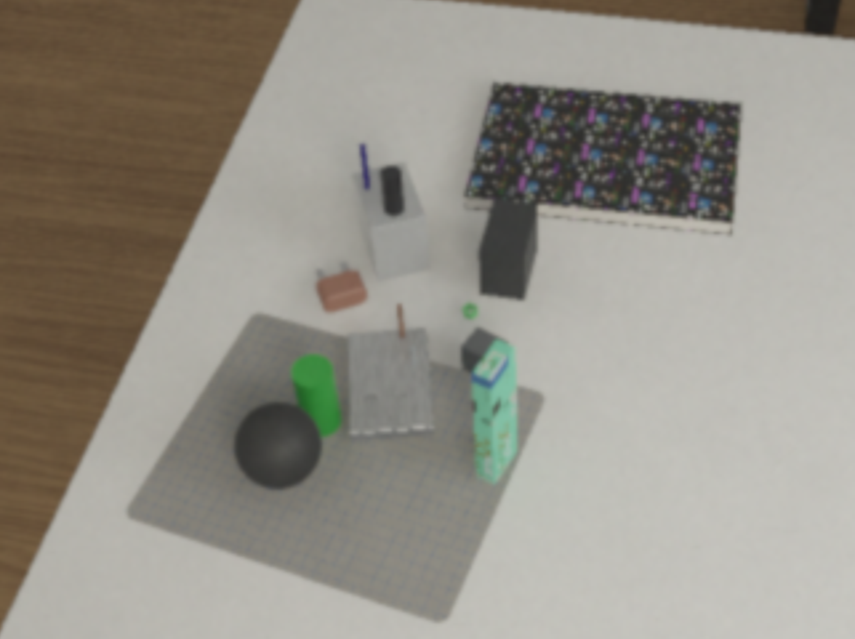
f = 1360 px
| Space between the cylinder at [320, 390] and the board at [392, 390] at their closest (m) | 0.007 |
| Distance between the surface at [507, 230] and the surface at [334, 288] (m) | 0.155 |
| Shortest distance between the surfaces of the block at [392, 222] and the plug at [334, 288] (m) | 0.014 |
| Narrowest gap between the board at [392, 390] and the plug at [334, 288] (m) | 0.036 |
